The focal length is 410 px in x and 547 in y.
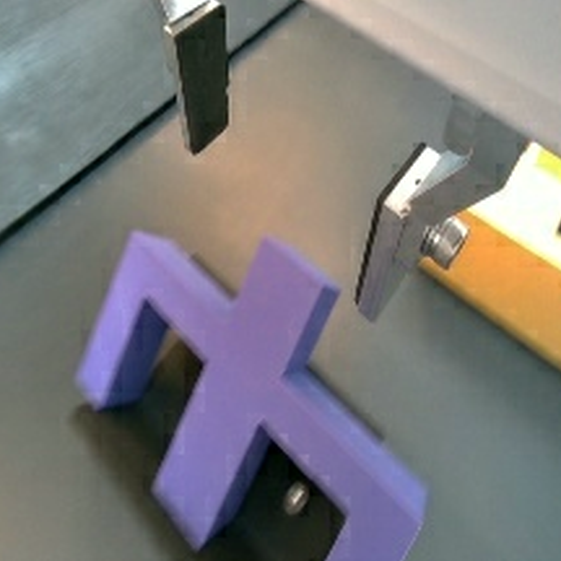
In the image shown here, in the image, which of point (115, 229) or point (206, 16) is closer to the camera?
point (206, 16)

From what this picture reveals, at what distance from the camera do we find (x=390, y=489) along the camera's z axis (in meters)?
0.143

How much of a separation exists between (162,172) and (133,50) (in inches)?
3.44

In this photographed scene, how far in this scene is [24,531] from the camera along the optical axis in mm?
197

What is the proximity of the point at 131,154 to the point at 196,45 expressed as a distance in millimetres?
202

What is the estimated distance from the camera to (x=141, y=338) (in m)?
0.202

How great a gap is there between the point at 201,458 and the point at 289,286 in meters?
0.068

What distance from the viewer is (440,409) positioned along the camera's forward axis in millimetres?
236

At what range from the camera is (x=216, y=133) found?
0.184 metres

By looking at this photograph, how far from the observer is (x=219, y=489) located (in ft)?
0.550

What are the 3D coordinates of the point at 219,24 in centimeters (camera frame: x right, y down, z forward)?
(-2.3, -7.3, 15.3)

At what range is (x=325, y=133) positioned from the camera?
347mm

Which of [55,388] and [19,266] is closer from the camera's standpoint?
[55,388]

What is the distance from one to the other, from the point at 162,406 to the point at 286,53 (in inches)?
11.58

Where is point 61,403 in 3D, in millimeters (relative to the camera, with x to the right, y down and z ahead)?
(-129, 54, 229)

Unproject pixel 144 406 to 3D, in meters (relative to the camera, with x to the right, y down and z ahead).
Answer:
(-0.076, 0.053, 0.222)

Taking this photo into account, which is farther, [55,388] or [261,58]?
[261,58]

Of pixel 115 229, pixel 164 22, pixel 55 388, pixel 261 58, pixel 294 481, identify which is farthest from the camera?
pixel 261 58

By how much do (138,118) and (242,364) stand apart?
0.236 meters

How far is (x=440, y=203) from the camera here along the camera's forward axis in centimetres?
10.5

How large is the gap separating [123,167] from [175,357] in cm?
14.8

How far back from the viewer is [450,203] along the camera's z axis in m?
0.104

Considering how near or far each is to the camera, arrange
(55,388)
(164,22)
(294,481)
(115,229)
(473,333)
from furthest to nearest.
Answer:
(115,229), (473,333), (55,388), (294,481), (164,22)
